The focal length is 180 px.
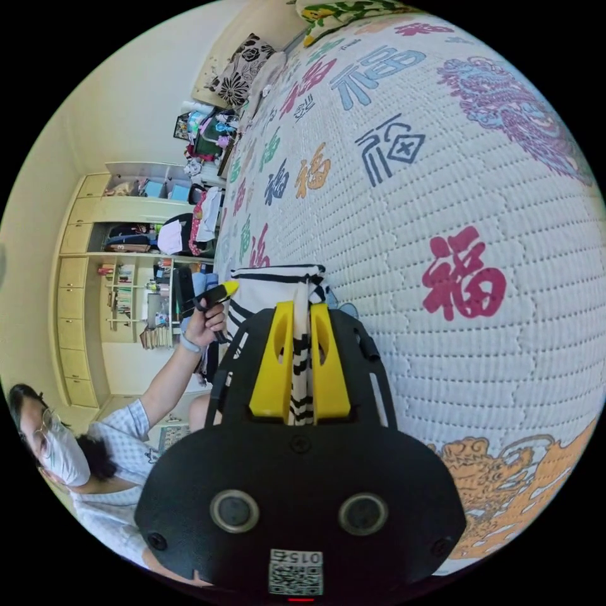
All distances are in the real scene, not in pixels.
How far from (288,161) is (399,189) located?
181mm

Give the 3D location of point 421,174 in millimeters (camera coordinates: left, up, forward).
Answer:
(-65, 74, 68)

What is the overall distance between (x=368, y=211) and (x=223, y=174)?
70.59 inches

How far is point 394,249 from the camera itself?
0.090 meters

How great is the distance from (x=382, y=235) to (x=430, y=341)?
6.6 cm

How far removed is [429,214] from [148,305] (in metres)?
2.642

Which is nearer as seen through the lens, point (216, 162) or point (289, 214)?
point (289, 214)

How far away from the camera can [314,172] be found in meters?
0.145

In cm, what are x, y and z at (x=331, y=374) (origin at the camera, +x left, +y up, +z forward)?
(-1.1, -2.8, 7.1)

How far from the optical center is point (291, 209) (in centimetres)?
17.9

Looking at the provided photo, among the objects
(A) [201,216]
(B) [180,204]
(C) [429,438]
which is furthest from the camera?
(B) [180,204]

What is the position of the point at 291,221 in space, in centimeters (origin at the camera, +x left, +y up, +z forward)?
(1.6, 9.6, 18.0)

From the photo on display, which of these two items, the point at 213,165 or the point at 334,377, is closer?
the point at 334,377

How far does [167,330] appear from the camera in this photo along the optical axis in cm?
170.9

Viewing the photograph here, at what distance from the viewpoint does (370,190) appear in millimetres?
98

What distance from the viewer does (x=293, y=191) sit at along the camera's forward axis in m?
0.176

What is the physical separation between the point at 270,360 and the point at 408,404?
7.9cm

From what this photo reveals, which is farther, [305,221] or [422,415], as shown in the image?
[305,221]

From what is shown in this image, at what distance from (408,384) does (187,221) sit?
1.855m

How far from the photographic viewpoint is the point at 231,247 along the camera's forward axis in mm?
456

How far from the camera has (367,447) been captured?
0.139 feet

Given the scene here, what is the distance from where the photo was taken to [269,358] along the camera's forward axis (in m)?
0.078

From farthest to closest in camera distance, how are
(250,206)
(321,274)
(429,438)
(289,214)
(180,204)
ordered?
(180,204) > (250,206) > (289,214) > (321,274) > (429,438)
